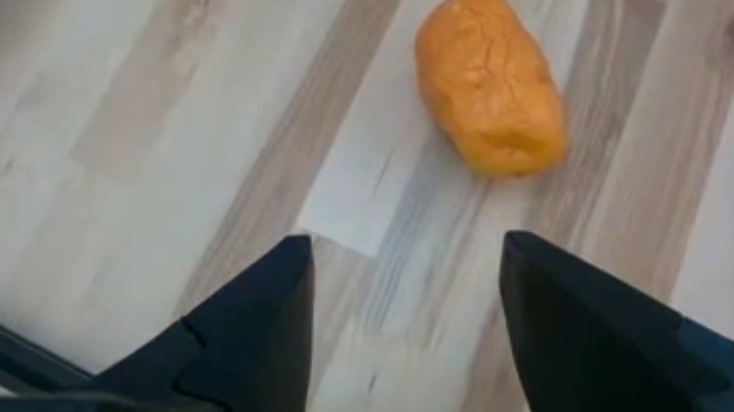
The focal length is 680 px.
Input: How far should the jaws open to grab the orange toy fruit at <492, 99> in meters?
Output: 0.055
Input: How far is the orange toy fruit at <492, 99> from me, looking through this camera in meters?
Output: 0.296
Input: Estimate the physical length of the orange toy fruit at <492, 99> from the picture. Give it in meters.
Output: 0.089
